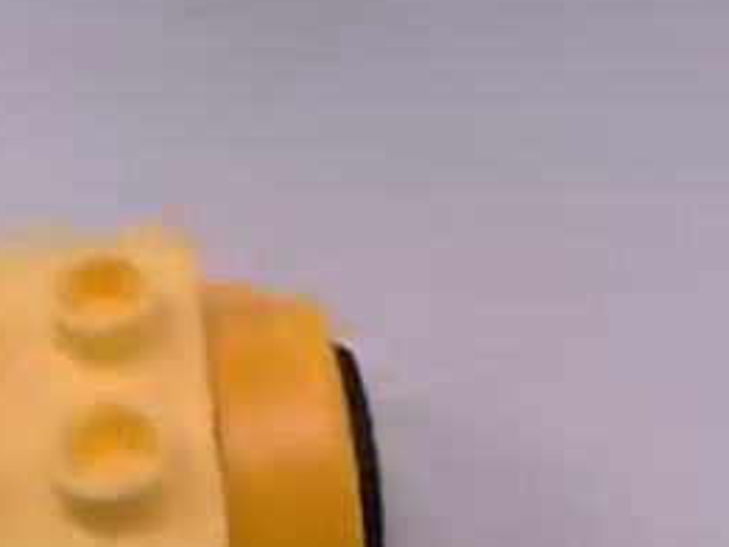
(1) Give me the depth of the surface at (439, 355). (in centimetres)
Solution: 14.1
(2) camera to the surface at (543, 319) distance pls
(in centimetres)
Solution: 14.7
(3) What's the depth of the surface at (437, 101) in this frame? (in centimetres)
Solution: 18.0
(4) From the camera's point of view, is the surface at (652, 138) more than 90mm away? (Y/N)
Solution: Y
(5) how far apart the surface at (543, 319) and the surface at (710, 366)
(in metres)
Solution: 0.021
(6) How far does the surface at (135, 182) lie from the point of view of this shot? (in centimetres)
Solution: 16.4
